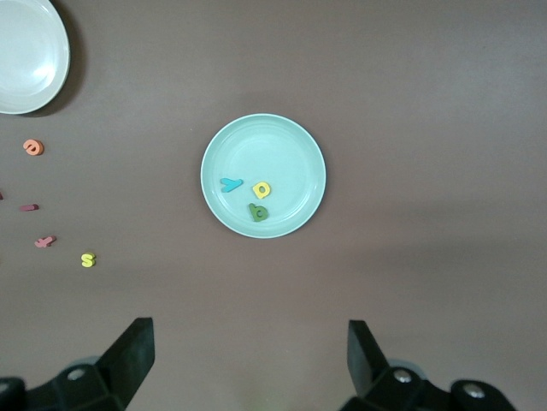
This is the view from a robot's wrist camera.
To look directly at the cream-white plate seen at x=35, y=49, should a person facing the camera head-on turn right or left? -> right
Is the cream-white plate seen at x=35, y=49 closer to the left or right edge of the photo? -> left
